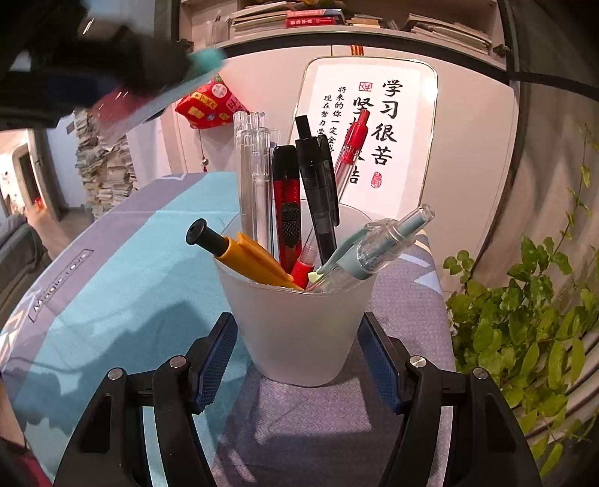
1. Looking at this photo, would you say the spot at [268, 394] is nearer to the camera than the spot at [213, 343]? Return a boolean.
False
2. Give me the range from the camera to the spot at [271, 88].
~49.9cm.
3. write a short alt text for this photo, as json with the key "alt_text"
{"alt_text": "a white cup full of pens on a blue and grey tablecloth, between two black gripper fingers, with a leafy plant to the right"}
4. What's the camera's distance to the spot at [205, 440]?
~9.9cm.
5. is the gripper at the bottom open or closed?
open, around the cup
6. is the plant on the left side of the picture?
no, it's on the right side.
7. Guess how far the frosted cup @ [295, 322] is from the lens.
~8.8cm.
